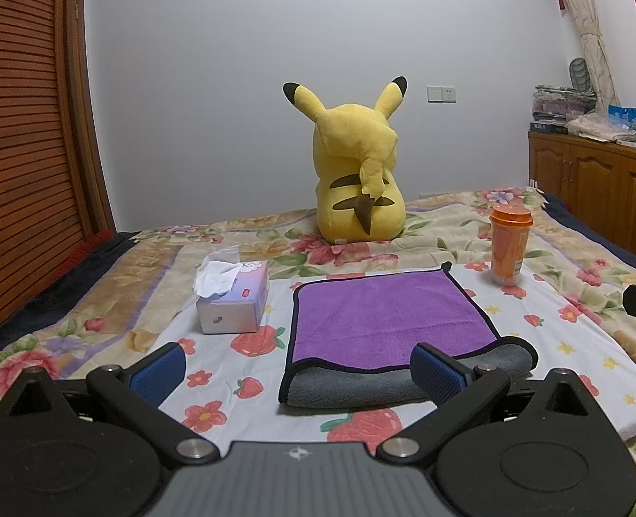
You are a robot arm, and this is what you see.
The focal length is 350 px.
The strawberry-print sheet @ (222, 377) lies at roughly forty-two centimetres from the camera.
Out of the purple towel @ (384, 316) and the spot at (590, 164), closest to the camera is the purple towel @ (384, 316).
Relative to the camera, the spot at (391, 47) sits at a depth of one hundred sixty-two centimetres.
The range from the camera to the bed @ (588, 241) is seventy-six centimetres.
Straight-line distance, the strawberry-print sheet @ (222, 377) to the spot at (391, 47): one hundred eighty-five centimetres.
Along the camera's viewing axis, the spot at (278, 403) is thirty-seven centimetres out.
The camera sees the spot at (339, 4) at a depth of one hundred fifty-two centimetres.
